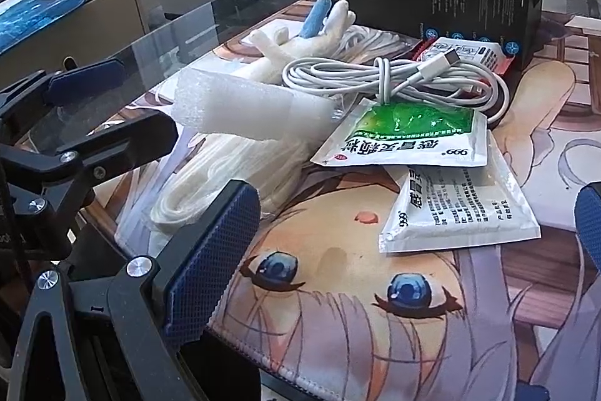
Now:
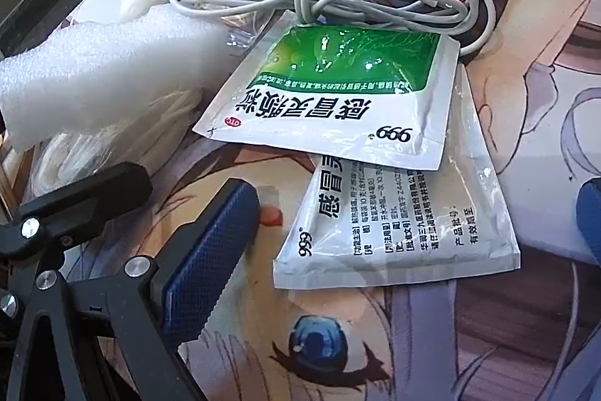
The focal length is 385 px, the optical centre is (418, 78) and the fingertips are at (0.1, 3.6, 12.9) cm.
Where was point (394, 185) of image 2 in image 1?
[454, 192]
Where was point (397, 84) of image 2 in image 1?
[454, 130]
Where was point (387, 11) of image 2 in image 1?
[437, 98]
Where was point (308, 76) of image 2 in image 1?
[391, 132]
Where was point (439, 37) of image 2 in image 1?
[473, 111]
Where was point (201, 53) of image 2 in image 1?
[320, 113]
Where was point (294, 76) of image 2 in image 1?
[381, 132]
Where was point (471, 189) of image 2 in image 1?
[504, 191]
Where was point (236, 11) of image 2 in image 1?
[337, 91]
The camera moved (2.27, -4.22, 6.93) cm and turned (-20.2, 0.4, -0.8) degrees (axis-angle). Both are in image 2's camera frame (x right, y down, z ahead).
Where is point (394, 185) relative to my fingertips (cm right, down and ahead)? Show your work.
Match in image 1: (454, 192)
Lens distortion: small
Without the rotation = (454, 192) rotated by (20.2, -0.4, 0.8) degrees = (449, 53)
Parallax in y = 53 - 185 = -132 px
Pixels from centre = 53 - 78 = -25 px
Depth = (focal length * move down - pixels from centre * move ahead) / parallax = (385 * (-4.22) - (-25) * 6.93) / (-132) = (-1624.7 - (-173.25)) / (-132) = -1451.45 / (-132) = 11.0 cm
Right of the camera = (x - centre x) * depth / focal length = (394 - 418) * 11.0 / 385 = -0.7 cm
Down from the camera = (y - centre y) * depth / focal length = (185 - 78) * 11.0 / 385 = 3.1 cm
From the fingertips = (right, down, depth) - fingertips = (-0.7, 3.1, 11.0) - (0.1, 3.6, 12.9) = (-0.8, -0.5, -1.9) cm
Between the fingers? yes
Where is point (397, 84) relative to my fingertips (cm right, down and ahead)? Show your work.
Match in image 1: (454, 130)
Lens distortion: small
Without the rotation = (454, 130) rotated by (20.2, -0.4, 0.8) degrees = (452, -7)
Parallax in y = -7 - 84 = -91 px
Pixels from centre = -7 - 78 = -85 px
Depth = (focal length * move down - pixels from centre * move ahead) / parallax = (385 * (-4.22) - (-85) * 6.93) / (-91) = (-1624.7 - (-589.05)) / (-91) = -1035.65 / (-91) = 11.4 cm
Right of the camera = (x - centre x) * depth / focal length = (397 - 418) * 11.4 / 385 = -0.6 cm
Down from the camera = (y - centre y) * depth / focal length = (84 - 78) * 11.4 / 385 = 0.2 cm
From the fingertips = (right, down, depth) - fingertips = (-0.6, 0.2, 11.4) - (0.1, 3.6, 12.9) = (-0.7, -3.4, -1.5) cm
Between the fingers? no
